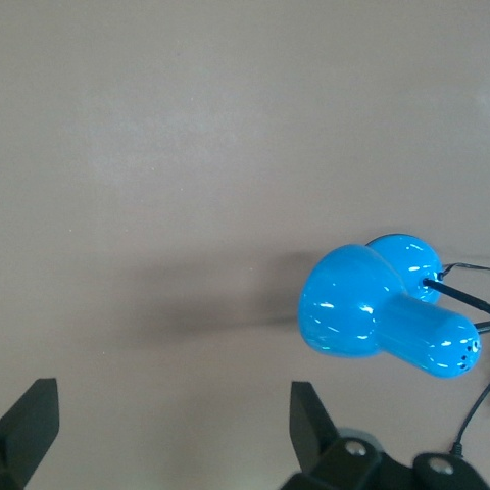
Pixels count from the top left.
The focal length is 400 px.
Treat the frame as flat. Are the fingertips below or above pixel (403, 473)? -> Above.
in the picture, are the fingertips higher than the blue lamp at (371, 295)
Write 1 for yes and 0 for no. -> 0.
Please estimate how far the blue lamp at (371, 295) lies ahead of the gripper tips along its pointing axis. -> Roughly 0.177 m.
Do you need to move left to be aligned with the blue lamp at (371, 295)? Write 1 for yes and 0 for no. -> 0
